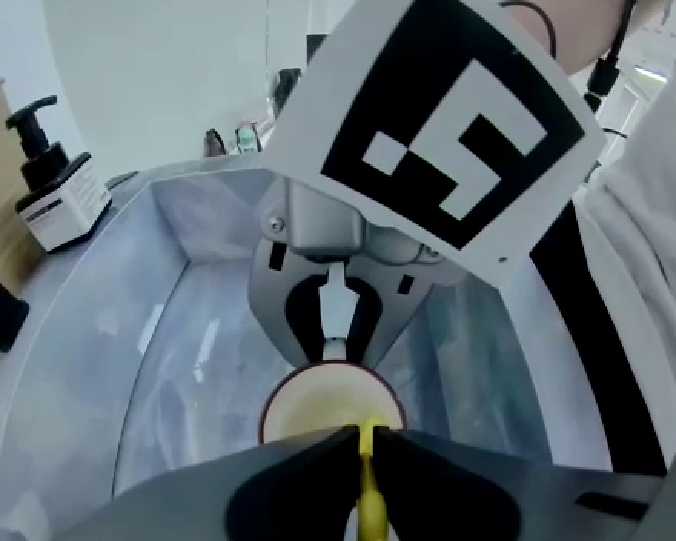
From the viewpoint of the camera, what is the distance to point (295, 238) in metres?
0.091

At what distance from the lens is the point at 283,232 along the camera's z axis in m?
0.110

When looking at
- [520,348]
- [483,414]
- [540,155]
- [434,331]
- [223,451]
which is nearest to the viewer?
[540,155]

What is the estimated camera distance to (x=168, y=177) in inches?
9.56

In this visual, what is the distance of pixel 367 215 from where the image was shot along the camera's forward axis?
0.285ft

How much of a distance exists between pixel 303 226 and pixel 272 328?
75 millimetres

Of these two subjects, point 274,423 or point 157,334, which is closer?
point 274,423

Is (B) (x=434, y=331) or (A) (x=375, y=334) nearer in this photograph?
(A) (x=375, y=334)

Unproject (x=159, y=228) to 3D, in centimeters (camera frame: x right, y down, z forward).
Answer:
(-22.5, -6.1, 26.3)

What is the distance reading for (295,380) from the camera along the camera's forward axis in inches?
4.68

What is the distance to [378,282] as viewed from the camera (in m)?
0.129

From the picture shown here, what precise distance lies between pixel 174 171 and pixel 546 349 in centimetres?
39.1

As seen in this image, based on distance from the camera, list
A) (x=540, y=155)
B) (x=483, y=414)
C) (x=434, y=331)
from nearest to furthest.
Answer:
(x=540, y=155)
(x=483, y=414)
(x=434, y=331)

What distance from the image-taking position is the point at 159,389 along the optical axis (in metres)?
0.199

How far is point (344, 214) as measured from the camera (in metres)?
0.089

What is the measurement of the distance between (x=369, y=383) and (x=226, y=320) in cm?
20.7

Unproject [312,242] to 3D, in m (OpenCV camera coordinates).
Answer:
(-0.010, -0.011, 0.092)

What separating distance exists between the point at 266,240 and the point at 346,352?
0.088 m

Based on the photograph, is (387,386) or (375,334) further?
(375,334)

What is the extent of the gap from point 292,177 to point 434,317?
0.211 metres

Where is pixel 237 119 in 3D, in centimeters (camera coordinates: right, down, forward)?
(-55.4, -84.5, 117.1)

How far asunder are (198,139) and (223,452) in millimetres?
1100

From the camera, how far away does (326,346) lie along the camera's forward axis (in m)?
0.153
